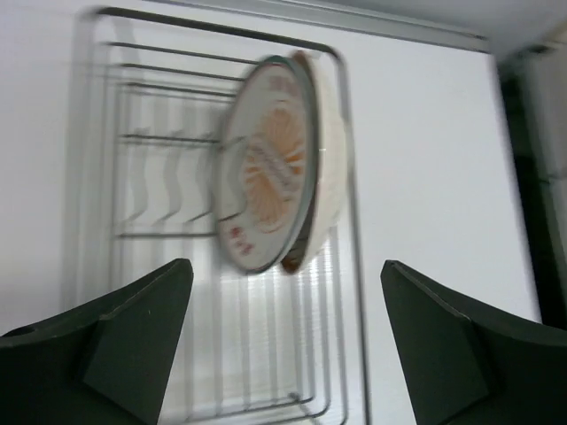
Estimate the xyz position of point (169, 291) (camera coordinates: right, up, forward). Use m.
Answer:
(-0.042, -0.026, 0.122)

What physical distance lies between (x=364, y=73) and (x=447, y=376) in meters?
0.51

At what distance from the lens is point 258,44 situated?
0.47 metres

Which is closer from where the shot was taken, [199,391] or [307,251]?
[307,251]

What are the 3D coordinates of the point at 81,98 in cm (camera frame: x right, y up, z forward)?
(-23.5, 13.3, 38.9)

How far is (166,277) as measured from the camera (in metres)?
0.12

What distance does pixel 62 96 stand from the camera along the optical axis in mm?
383

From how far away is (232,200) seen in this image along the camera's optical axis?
0.39m

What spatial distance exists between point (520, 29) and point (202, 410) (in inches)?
34.27

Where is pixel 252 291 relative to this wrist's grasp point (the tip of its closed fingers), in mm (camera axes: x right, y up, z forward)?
(-42, -67, 263)

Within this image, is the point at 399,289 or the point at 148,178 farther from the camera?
the point at 148,178

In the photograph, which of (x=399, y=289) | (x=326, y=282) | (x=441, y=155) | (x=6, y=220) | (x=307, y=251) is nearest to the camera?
(x=399, y=289)

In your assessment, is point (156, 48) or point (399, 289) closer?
point (399, 289)

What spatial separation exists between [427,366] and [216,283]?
1.071ft

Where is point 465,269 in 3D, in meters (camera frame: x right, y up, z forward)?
(0.265, -0.080, 0.523)

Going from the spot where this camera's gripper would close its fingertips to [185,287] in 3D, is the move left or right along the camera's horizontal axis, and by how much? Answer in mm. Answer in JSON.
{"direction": "left", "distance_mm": 40}

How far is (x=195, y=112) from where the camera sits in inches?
16.86

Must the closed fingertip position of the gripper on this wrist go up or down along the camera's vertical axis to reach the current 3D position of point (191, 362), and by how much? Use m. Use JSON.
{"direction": "down", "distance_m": 0.137}

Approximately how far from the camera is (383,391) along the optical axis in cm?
44.7

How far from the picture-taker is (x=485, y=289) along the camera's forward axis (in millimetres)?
529

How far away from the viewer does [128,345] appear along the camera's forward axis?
0.09 metres

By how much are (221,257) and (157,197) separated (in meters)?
0.10

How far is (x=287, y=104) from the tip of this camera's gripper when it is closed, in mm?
199

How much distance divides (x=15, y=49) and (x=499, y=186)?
68.8 centimetres

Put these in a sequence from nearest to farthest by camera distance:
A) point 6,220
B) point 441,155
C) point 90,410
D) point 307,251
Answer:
1. point 90,410
2. point 307,251
3. point 6,220
4. point 441,155

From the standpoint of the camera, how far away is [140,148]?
400 millimetres

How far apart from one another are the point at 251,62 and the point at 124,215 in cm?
25.4
